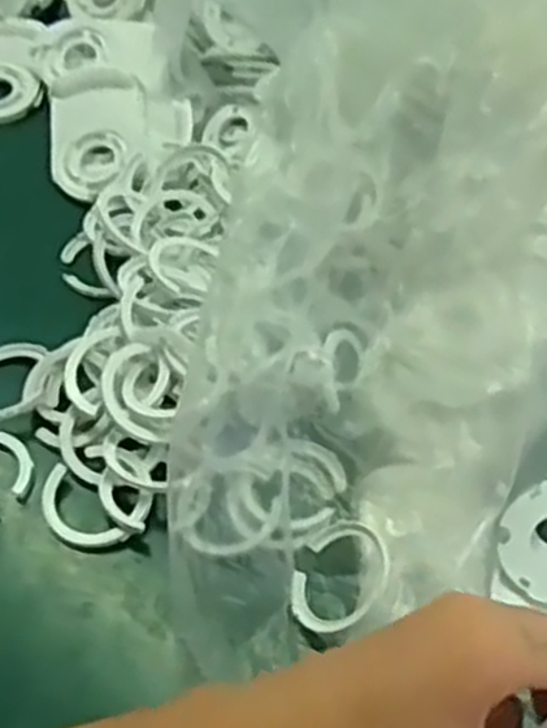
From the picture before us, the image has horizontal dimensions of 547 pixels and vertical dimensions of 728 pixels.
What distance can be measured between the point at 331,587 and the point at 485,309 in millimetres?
157

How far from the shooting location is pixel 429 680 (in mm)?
290

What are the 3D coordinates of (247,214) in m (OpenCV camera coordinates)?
(-0.011, -0.071, 0.488)

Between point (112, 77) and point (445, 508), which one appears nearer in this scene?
point (445, 508)

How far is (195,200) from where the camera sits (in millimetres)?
591

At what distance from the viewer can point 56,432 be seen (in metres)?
0.486

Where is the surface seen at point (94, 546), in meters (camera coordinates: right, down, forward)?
(-0.083, 0.086, 0.450)

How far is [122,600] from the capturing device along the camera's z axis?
0.434m

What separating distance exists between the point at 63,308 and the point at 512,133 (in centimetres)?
25.9

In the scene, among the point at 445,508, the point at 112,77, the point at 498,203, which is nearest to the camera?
the point at 445,508

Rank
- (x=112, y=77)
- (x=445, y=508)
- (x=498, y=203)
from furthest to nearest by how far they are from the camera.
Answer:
(x=112, y=77) > (x=498, y=203) > (x=445, y=508)

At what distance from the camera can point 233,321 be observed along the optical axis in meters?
0.494

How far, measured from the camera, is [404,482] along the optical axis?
44.3 centimetres

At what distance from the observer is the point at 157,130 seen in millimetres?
615

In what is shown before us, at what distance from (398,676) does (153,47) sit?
0.467m

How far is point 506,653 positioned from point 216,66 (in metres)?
0.491

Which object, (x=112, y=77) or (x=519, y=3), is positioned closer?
(x=519, y=3)

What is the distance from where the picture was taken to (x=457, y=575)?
1.340 ft

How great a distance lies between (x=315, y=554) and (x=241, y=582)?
0.137 ft

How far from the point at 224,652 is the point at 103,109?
0.361m

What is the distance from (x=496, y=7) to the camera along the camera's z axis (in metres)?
0.497

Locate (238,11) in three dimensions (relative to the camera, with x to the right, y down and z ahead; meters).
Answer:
(-0.020, -0.227, 0.672)
